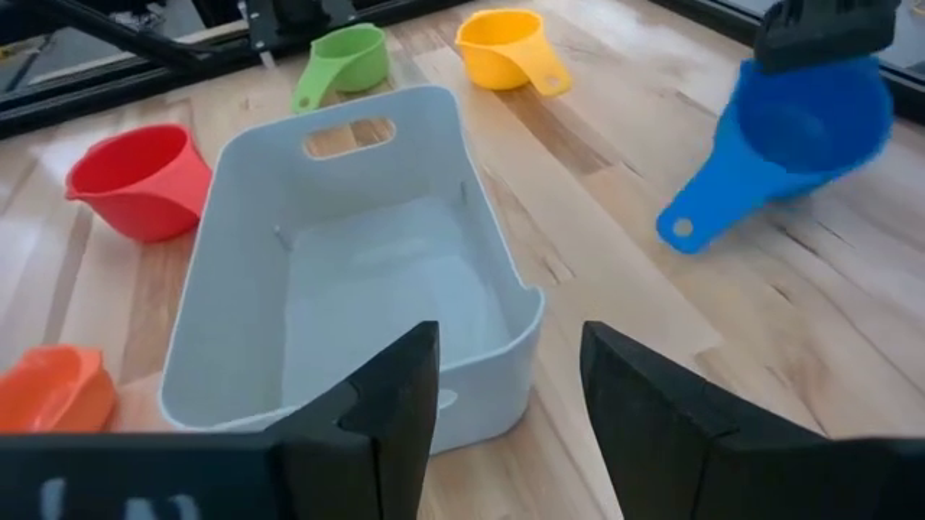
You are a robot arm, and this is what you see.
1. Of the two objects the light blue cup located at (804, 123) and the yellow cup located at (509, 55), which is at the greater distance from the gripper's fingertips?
yellow cup
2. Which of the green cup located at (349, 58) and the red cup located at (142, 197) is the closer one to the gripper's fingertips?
red cup
